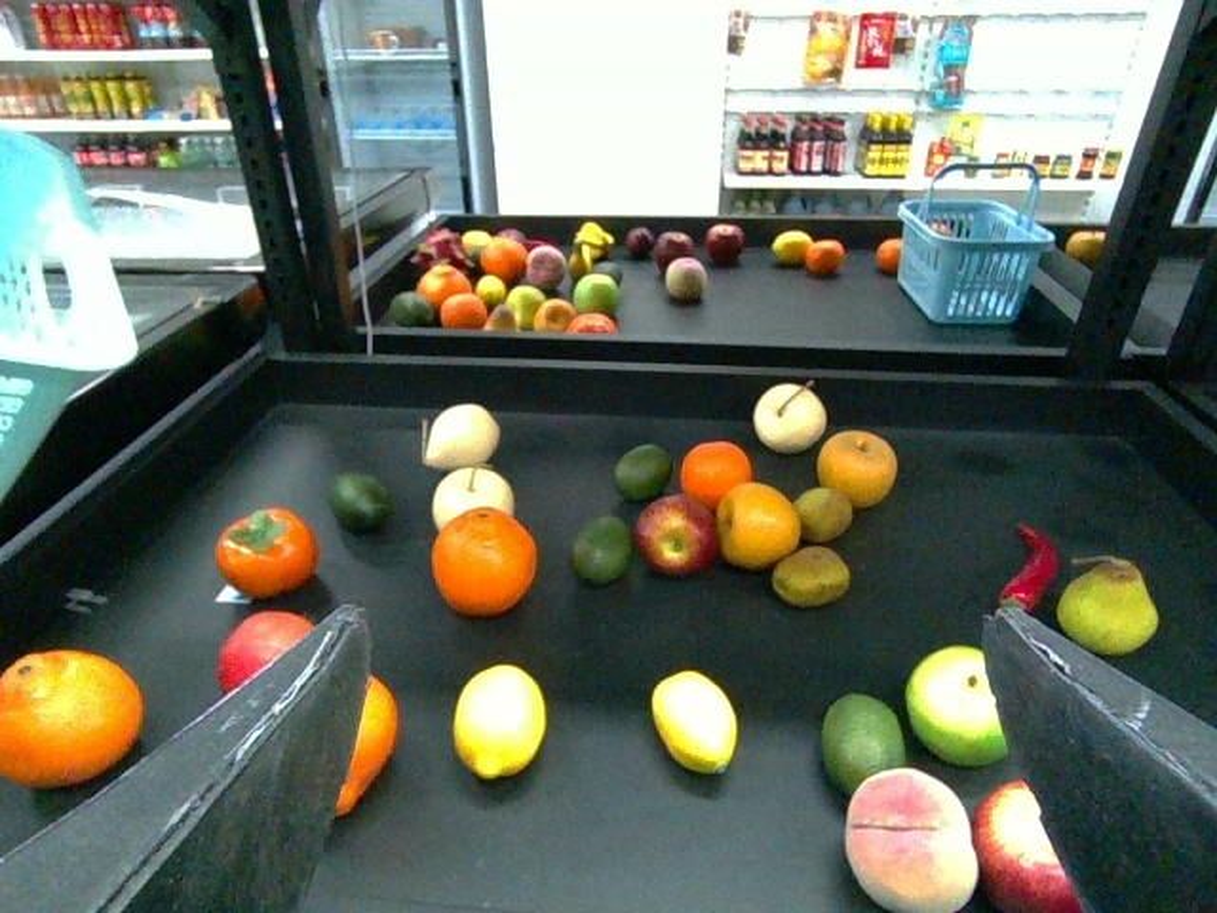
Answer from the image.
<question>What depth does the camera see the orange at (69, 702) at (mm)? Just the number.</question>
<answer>531</answer>
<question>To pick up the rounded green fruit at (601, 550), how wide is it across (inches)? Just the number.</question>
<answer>2.2</answer>
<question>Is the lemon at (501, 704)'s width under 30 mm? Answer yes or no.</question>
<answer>No</answer>
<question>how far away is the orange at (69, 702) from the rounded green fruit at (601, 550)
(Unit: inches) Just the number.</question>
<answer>17.2</answer>
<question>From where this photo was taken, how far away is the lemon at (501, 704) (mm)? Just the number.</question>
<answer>558</answer>
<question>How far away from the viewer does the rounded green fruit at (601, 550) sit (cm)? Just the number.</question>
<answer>73.7</answer>
